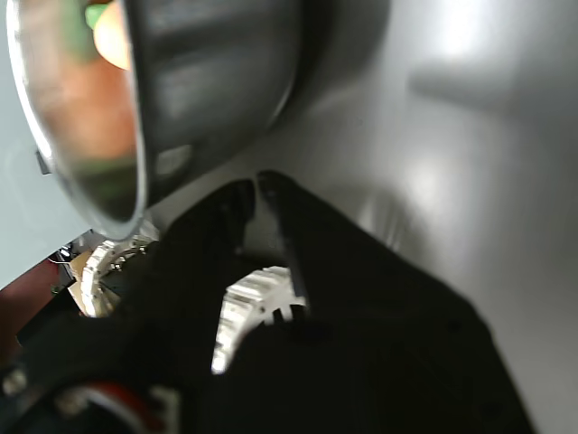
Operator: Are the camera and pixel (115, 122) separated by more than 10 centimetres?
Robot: Yes.
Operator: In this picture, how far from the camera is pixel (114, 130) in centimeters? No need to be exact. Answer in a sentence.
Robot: Pixel (114, 130) sits about 26 centimetres away.
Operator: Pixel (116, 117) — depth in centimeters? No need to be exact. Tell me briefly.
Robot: About 26 centimetres from the camera.
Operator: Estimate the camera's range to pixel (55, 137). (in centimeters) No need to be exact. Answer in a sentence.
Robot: It's roughly 24 centimetres from the lens.
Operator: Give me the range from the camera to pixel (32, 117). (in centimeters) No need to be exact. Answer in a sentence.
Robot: Pixel (32, 117) sits about 23 centimetres away.
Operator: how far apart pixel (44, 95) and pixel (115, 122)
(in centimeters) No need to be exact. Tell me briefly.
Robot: Somewhere around 6 centimetres.
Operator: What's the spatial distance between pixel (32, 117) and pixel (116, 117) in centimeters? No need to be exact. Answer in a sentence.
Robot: It's about 7 centimetres.
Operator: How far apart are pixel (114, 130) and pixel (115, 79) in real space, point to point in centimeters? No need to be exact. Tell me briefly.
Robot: 4 centimetres
